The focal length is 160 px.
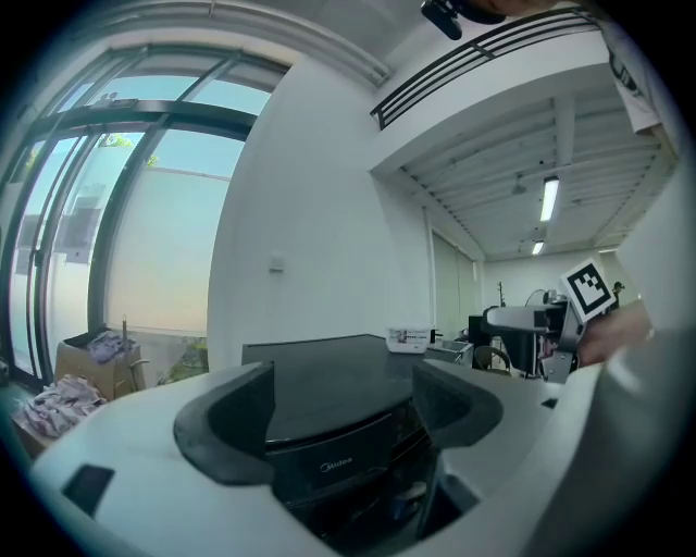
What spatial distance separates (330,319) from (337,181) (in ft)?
3.831

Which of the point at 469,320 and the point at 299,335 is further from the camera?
the point at 469,320

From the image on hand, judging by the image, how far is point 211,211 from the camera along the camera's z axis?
1.012 metres

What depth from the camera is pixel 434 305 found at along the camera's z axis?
2.084 m

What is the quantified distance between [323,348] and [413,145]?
5.831ft

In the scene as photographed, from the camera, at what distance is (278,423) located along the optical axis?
0.588 feet

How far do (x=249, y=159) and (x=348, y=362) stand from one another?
1.344 m

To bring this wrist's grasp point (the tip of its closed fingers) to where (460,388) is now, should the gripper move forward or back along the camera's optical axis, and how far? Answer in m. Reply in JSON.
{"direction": "back", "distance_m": 0.062}

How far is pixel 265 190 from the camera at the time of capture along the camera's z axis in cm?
95.1

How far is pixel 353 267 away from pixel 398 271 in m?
0.609

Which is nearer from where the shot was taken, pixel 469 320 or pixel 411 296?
pixel 411 296

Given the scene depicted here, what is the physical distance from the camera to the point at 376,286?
58.69 inches

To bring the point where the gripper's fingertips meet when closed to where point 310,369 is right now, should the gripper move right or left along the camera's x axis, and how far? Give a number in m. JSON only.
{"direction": "left", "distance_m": 0.097}

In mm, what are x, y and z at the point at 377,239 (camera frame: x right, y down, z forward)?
(313, -420, 1546)

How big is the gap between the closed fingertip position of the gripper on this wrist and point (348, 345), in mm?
551

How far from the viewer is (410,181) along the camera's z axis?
189.5cm

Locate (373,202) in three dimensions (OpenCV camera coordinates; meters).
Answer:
(0.283, -0.814, 1.554)

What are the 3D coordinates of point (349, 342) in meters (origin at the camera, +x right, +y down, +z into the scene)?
(0.017, 0.251, 0.676)

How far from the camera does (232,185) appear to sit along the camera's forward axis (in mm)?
824

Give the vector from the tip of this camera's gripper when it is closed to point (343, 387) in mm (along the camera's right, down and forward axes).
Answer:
(-13, 158, 190)

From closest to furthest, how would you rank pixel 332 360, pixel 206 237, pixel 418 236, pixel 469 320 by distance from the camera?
pixel 332 360
pixel 206 237
pixel 418 236
pixel 469 320

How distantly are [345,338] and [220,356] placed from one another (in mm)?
717

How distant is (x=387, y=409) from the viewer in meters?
0.225

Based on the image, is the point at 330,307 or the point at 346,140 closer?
the point at 330,307

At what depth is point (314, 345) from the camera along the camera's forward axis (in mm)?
618

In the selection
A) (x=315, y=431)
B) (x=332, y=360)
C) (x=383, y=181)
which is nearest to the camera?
(x=315, y=431)

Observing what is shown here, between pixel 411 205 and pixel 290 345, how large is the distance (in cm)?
223.0
